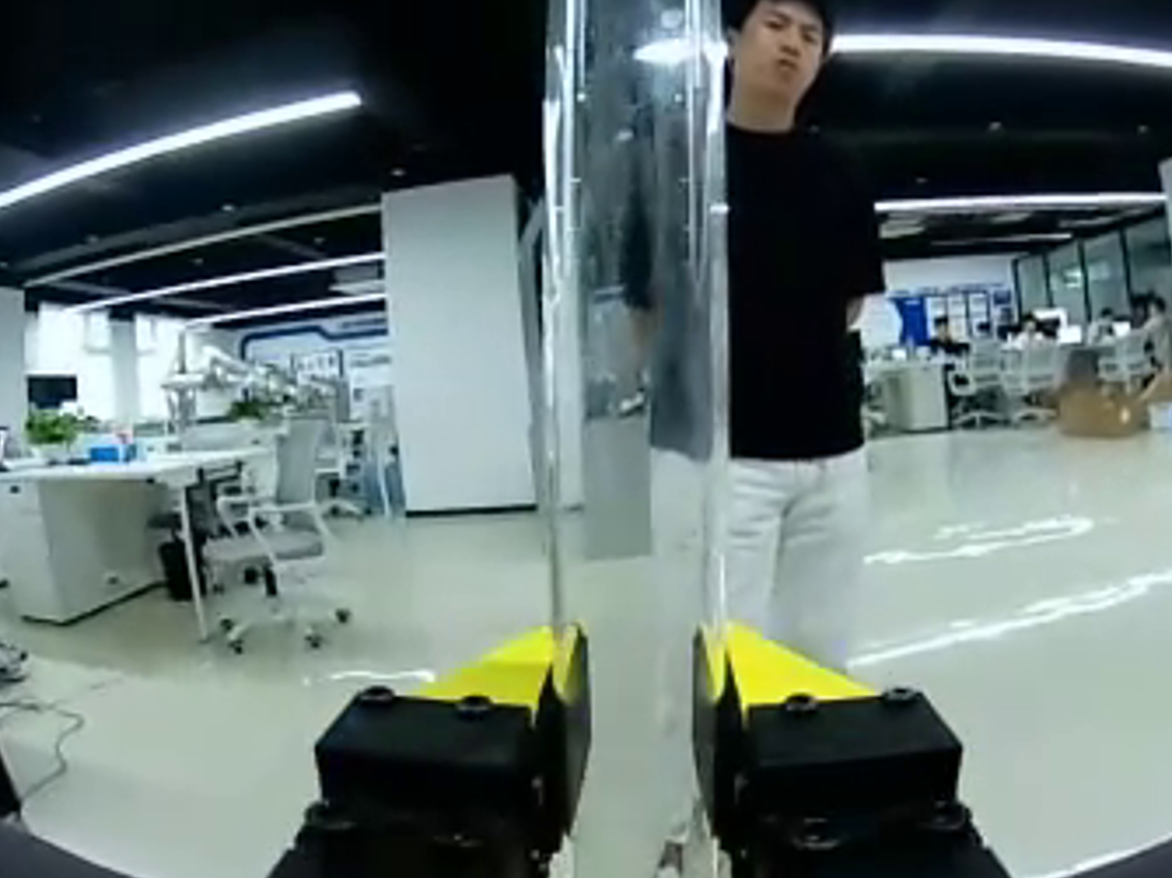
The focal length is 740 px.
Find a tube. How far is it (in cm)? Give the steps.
Location: (631, 40)
Endpoints: (547, 426), (725, 426)
Apparent span = 725 - 547 = 178 px
Actual span ≈ 2.1 cm
Depth = focal length × actual span / apparent span = 740 × 2.1 / 178 = 8.7 cm
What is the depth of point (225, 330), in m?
5.404
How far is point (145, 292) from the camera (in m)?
5.219
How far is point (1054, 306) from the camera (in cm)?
556.6
